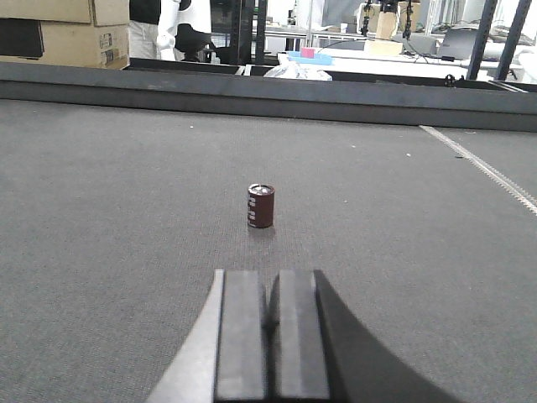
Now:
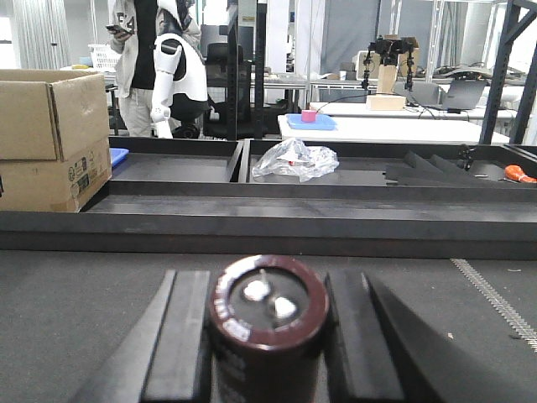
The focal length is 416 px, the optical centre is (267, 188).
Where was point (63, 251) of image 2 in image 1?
[95, 105]
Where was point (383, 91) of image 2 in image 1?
[382, 37]
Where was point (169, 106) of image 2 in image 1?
[175, 35]
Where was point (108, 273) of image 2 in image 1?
[135, 116]
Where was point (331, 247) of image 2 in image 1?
[320, 111]
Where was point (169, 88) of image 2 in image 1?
[174, 16]
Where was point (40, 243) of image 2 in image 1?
[76, 97]
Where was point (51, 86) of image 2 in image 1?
out of view
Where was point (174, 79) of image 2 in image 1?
[180, 8]
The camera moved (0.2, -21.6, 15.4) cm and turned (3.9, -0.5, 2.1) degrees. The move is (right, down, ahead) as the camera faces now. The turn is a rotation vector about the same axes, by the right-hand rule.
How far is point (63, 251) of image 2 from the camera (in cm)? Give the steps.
Same point in image 1: (95, 105)
Lens distortion: small
Corrected for the turn = (95, 105) rotated by (-3.9, 0.5, -2.1) degrees = (99, 140)
Disparity in y = 140 - 251 = -111 px
Pixels from centre = 140 - 188 = -48 px
Depth = (focal length * move down - pixels from centre * move ahead) / disparity = (416 * (-21.6) - (-48) * 15.4) / (-111) = (-8985.6 - (-739.2)) / (-111) = -8246.4 / (-111) = 74.3 cm
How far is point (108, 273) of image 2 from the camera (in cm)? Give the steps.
Same point in image 1: (135, 116)
Lens distortion: small
Corrected for the turn = (135, 116) rotated by (-3.9, 0.5, -2.1) degrees = (138, 150)
Disparity in y = 150 - 273 = -123 px
Pixels from centre = 150 - 188 = -38 px
Depth = (focal length * move down - pixels from centre * move ahead) / disparity = (416 * (-21.6) - (-38) * 15.4) / (-123) = (-8985.6 - (-585.2)) / (-123) = -8400.4 / (-123) = 68.3 cm
